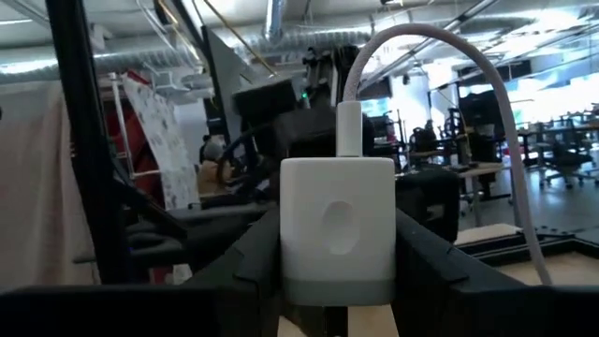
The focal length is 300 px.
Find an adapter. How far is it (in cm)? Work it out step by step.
Pixel: (338, 229)
Endpoints: (337, 157), (337, 305)
Size in the image = 305 - 157 = 148 px
True size ≈ 4.0 cm
Depth = focal length × true size / size in the image = 300 × 4.0 / 148 = 8.1 cm
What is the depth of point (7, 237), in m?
1.703
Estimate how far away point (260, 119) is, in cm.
25.5
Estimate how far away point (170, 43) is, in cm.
403.6
